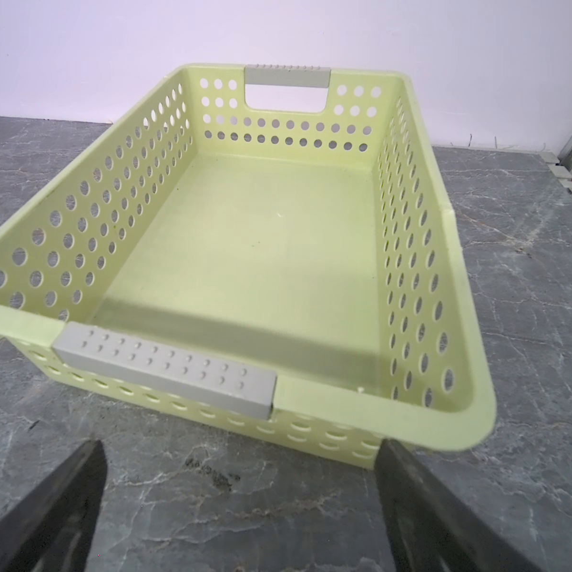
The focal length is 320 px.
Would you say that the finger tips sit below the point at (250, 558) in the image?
no
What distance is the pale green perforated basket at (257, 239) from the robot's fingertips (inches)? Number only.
7.3
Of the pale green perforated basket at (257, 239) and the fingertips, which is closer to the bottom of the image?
the fingertips
